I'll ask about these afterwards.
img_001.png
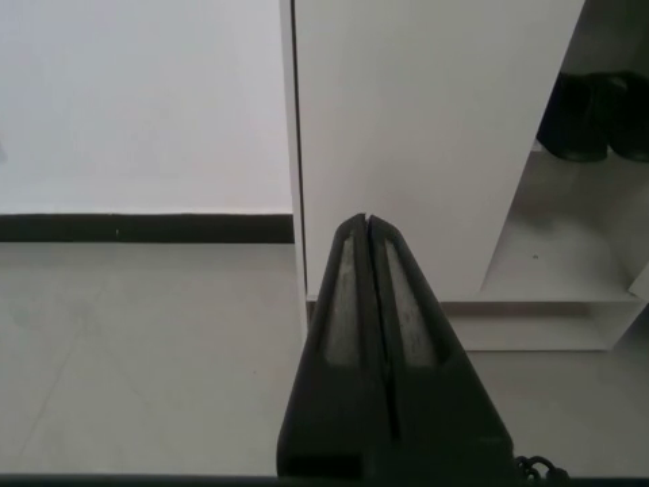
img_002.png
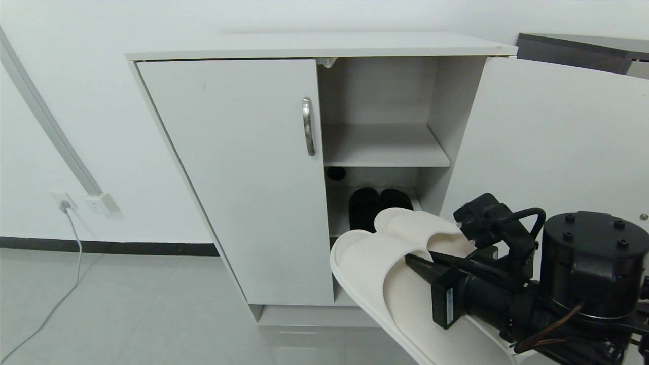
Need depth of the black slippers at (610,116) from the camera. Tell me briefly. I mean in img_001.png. The black slippers at (610,116) appears at a camera distance of 632 mm.
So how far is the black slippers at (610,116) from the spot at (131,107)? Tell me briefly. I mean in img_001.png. The estimated distance from the spot at (131,107) to the black slippers at (610,116) is 791 mm.
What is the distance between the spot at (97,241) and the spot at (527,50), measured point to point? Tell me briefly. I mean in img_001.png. Measured point to point, the spot at (97,241) and the spot at (527,50) are 935 mm apart.
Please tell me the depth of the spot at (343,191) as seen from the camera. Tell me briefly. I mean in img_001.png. The camera sees the spot at (343,191) at a depth of 559 mm.
